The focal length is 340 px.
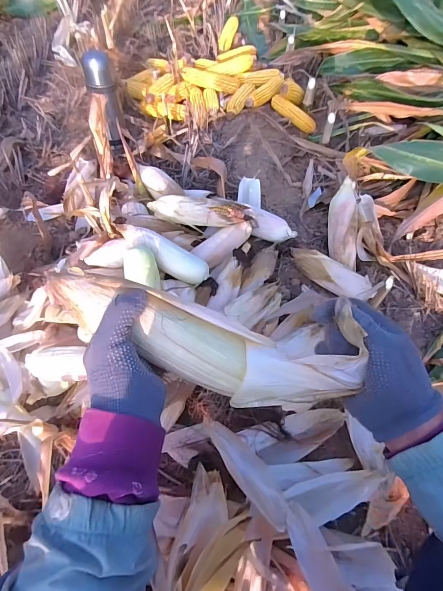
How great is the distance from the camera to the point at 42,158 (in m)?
1.119

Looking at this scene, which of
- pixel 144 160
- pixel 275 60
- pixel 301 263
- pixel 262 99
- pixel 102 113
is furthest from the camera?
pixel 275 60

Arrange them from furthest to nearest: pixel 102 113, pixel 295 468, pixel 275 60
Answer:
pixel 275 60 → pixel 102 113 → pixel 295 468

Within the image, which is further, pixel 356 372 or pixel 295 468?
pixel 295 468

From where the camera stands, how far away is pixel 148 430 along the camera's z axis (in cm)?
26.5

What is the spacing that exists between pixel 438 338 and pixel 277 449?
503 millimetres

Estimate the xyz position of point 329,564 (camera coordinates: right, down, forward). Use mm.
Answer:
(166, 414, 519)

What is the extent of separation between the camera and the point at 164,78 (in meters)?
1.286

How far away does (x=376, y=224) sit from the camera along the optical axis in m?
0.932

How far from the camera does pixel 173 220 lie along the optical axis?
2.738ft

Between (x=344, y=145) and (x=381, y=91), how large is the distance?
0.733ft

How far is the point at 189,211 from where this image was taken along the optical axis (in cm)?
80.1

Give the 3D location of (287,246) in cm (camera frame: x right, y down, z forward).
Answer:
(17.4, -12.9, 88.0)

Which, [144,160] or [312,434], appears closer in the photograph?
[312,434]

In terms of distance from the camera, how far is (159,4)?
6.278ft

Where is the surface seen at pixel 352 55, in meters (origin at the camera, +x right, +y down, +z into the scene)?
(0.523, -0.962, 1.348)

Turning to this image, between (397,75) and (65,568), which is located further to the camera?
(397,75)

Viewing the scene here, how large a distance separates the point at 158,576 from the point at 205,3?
2.241 meters

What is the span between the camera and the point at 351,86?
47.98 inches

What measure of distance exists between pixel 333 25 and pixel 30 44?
1.353m

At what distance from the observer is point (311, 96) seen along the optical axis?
4.161 ft

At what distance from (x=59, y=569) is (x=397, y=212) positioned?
1102 mm

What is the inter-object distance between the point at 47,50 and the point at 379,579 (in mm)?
2105
